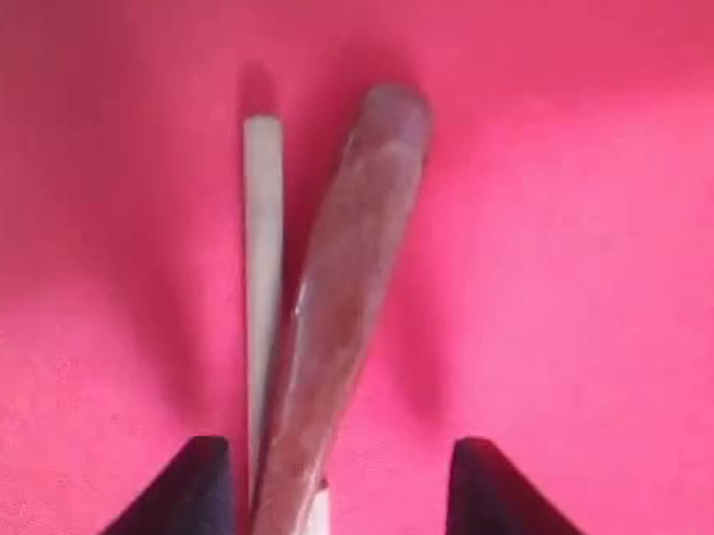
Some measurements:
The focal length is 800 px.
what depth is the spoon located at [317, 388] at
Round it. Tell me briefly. Around 5 inches.
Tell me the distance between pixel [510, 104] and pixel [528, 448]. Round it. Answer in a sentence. It's about 2 inches.
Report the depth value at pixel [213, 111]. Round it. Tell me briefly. Close to 5 inches.
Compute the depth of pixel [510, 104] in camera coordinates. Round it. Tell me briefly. Looks like 5 inches.
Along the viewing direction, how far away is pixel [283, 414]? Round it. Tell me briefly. Approximately 5 inches.
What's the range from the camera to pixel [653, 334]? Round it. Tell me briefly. Around 5 inches.
